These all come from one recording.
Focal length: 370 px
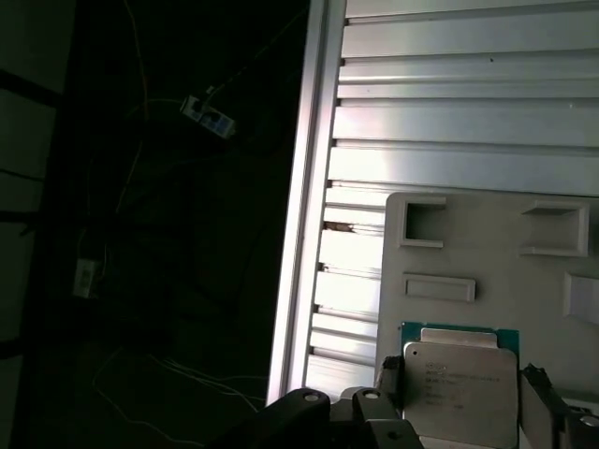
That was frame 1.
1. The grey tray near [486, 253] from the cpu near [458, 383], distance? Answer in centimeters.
16.8 cm.
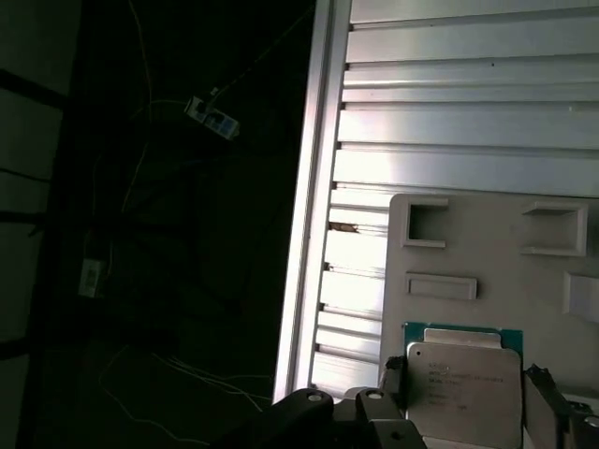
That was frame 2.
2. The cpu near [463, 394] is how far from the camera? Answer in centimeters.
14.4 cm.
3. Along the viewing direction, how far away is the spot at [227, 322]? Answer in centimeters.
120.4 cm.
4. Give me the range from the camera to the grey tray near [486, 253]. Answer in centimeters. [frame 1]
29.3 cm.
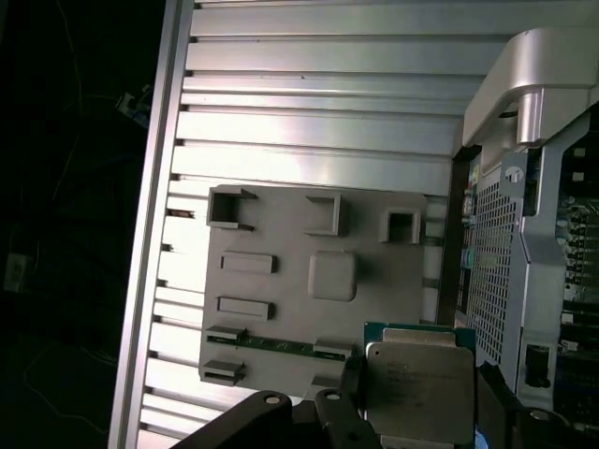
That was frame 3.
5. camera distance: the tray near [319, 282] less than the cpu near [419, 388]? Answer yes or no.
No.
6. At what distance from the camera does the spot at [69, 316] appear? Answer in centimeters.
135.1 cm.
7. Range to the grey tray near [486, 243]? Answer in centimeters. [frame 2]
30.2 cm.
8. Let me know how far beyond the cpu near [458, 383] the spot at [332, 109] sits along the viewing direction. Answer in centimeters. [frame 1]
18.3 cm.
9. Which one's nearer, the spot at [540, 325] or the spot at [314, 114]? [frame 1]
The spot at [540, 325].
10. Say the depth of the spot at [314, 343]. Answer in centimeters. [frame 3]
33.4 cm.
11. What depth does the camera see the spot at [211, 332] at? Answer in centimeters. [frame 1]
120.4 cm.
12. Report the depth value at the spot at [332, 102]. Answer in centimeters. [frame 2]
34.6 cm.
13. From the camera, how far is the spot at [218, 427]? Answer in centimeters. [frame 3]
8.2 cm.
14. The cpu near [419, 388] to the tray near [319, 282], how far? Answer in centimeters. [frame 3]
10.9 cm.
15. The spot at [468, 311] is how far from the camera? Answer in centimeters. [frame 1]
29.3 cm.
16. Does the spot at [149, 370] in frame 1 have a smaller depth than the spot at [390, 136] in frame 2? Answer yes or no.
No.
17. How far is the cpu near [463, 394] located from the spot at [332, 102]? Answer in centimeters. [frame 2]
27.6 cm.
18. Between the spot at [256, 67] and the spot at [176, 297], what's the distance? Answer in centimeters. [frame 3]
25.3 cm.
